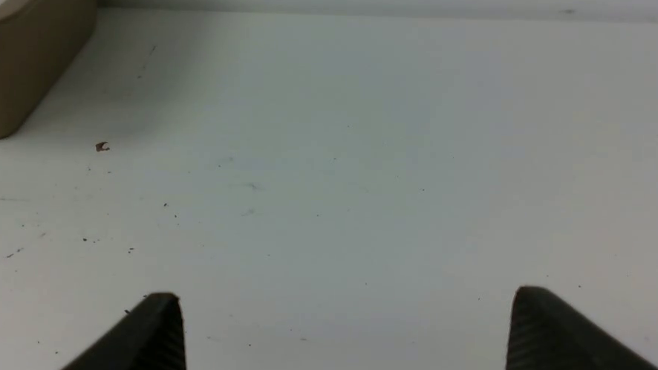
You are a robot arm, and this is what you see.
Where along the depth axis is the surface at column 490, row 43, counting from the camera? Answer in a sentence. The depth of the surface at column 490, row 43 is 0.531 metres.
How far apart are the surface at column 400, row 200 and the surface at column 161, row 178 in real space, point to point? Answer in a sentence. The distance from the surface at column 400, row 200 to the surface at column 161, row 178 is 0.141 metres.
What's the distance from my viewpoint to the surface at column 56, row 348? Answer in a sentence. The surface at column 56, row 348 has a depth from the camera of 0.303 metres.
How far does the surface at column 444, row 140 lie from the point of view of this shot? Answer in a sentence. The distance from the camera to the surface at column 444, row 140 is 0.429 metres.
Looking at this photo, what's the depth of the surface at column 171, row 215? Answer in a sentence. The surface at column 171, row 215 lies at roughly 0.373 metres from the camera.
